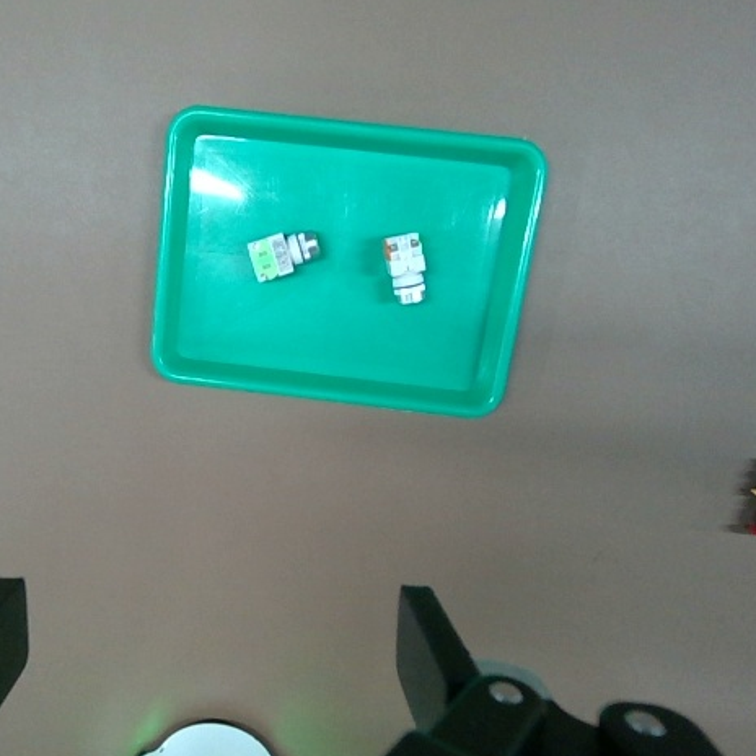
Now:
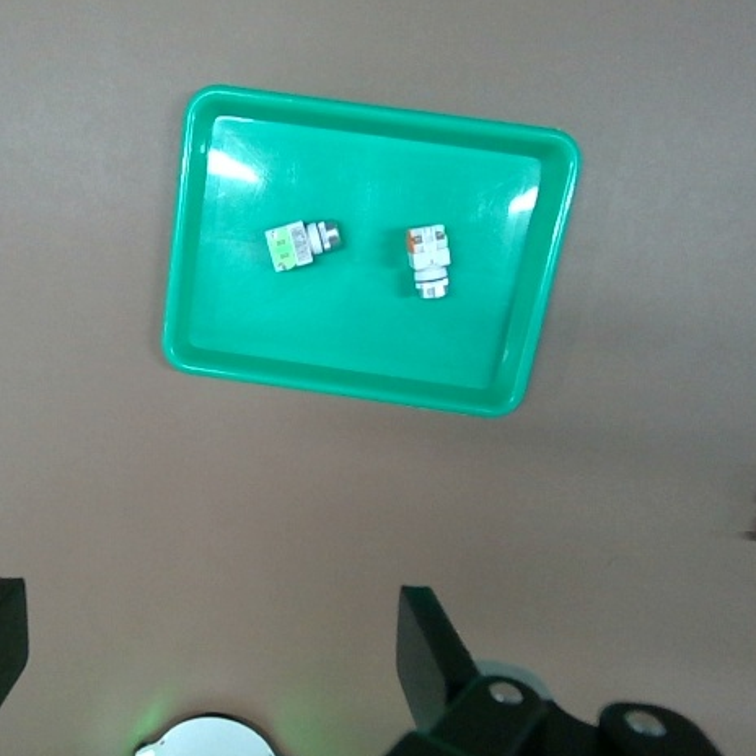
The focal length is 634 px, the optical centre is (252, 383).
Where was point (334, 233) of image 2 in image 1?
[314, 244]
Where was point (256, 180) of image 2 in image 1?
[238, 195]
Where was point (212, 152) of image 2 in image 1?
[195, 169]
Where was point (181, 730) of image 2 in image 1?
[181, 737]
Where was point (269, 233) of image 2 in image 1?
[251, 245]
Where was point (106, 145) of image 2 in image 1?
[93, 166]
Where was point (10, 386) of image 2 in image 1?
[5, 400]
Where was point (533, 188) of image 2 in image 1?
[503, 195]
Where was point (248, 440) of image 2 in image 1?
[237, 447]
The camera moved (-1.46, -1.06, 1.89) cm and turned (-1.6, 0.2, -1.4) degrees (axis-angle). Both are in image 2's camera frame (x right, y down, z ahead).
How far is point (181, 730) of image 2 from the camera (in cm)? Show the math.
Match in image 1: (181, 737)
Lens distortion: small
Corrected for the turn = (181, 737) rotated by (1.6, -0.2, 1.4) degrees = (172, 712)
Shift in y = 712 - 730 = -18 px
Pixels from centre = 712 - 383 = 329 px
Depth = (focal length * move down - pixels from centre * move ahead) / shift = (634 * (-1.06) - 329 * 1.89) / (-18) = (-672.04 - 621.81) / (-18) = -1293.85 / (-18) = 71.9 cm
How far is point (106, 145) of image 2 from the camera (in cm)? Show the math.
Match in image 1: (93, 166)
Lens distortion: small
Corrected for the turn = (93, 166) rotated by (1.6, -0.2, 1.4) degrees = (95, 142)
Shift in x = 95 - 106 = -11 px
Pixels from centre = 95 - 252 = -157 px
Depth = (focal length * move right - pixels from centre * move ahead) / shift = (634 * (-1.46) - (-157) * 1.89) / (-11) = (-925.64 - (-296.73)) / (-11) = -628.91 / (-11) = 57.2 cm
